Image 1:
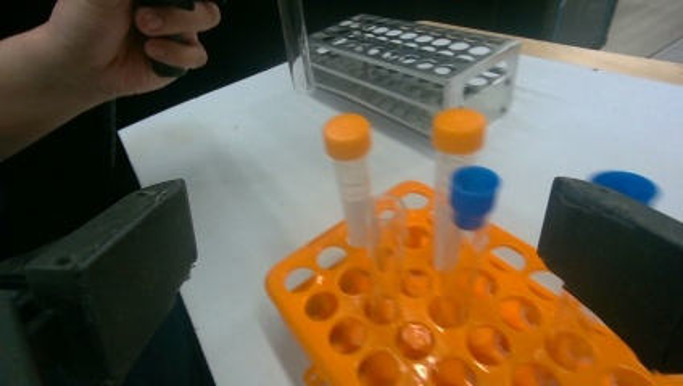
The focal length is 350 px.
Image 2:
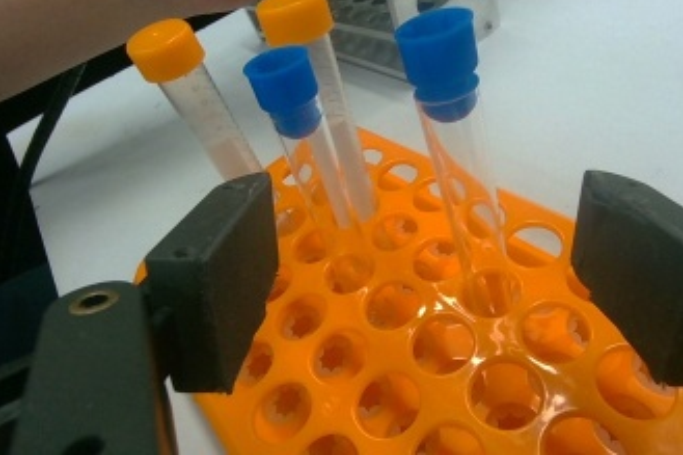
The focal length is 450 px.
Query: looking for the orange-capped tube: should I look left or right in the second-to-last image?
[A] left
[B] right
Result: B
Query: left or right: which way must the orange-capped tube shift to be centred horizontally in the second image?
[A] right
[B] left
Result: A
